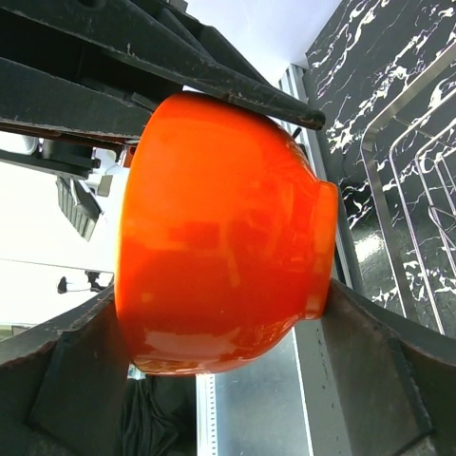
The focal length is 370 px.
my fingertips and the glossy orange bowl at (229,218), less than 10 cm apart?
yes
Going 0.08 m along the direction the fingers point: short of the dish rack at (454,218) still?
yes
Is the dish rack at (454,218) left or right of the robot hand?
right
